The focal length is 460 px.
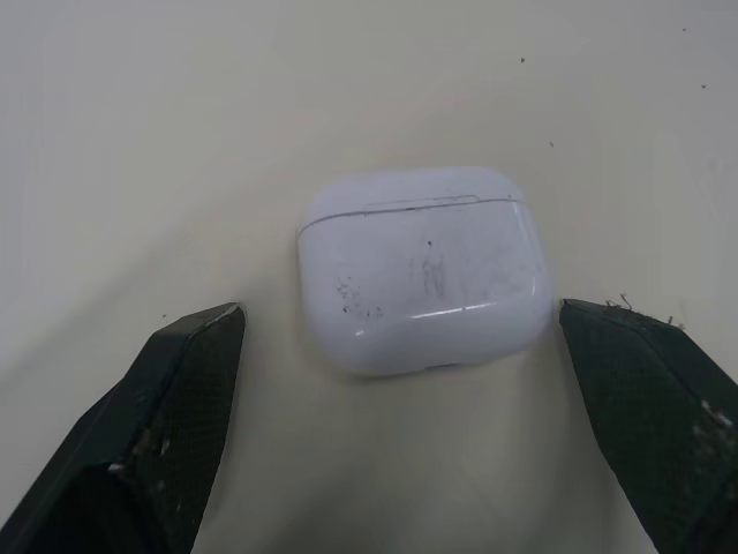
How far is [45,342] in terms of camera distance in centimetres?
10.3

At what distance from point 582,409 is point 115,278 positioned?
0.111 m

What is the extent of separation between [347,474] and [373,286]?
0.038 metres

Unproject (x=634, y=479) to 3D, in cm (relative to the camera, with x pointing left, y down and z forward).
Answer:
(-4.4, 3.3, 7.4)

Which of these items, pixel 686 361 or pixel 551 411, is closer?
pixel 686 361

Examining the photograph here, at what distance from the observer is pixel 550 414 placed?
0.317ft

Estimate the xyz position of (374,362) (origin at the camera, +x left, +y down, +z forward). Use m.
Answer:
(-0.001, 0.016, 0.087)

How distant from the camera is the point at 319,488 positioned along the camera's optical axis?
8.9cm

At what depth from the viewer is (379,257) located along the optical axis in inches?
3.47

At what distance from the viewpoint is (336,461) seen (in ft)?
0.300

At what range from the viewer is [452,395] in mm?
98

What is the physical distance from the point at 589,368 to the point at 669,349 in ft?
0.058

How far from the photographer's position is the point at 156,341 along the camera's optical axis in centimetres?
7.4

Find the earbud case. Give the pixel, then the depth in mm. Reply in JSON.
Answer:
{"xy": [422, 269], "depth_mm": 87}

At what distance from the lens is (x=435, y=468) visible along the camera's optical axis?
0.092 metres

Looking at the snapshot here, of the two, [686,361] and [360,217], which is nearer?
[686,361]

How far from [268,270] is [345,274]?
2.8 cm
